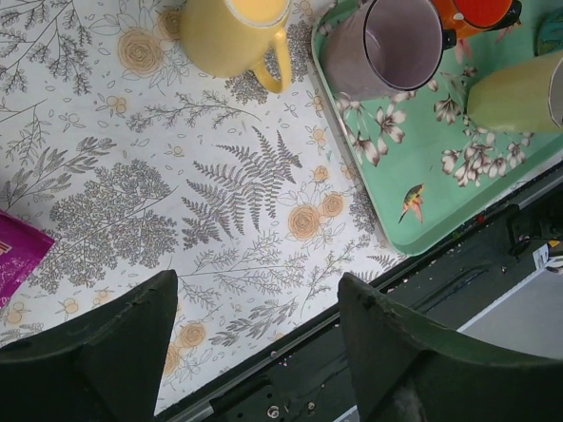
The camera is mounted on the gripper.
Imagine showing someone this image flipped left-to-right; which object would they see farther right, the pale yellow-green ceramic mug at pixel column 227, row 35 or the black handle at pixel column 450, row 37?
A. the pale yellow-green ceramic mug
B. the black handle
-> A.
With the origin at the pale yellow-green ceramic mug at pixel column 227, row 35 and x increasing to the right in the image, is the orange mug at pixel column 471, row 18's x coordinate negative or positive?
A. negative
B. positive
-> B.
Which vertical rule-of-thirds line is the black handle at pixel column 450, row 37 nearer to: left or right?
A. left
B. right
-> B.
